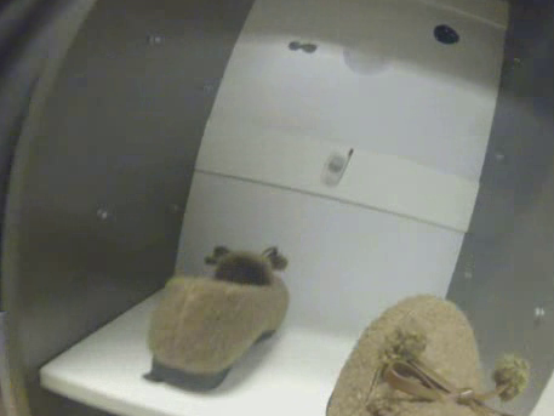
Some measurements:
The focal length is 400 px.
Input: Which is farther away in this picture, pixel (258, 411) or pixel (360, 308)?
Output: pixel (360, 308)
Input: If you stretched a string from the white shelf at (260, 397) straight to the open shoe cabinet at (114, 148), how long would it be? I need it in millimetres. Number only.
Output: 235
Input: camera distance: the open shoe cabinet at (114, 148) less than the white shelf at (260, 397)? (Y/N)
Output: N
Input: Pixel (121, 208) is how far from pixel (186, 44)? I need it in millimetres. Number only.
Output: 195
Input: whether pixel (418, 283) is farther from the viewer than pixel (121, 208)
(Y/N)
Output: Y
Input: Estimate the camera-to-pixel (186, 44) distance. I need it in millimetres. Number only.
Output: 363
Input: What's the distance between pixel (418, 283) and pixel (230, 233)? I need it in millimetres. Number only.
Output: 253
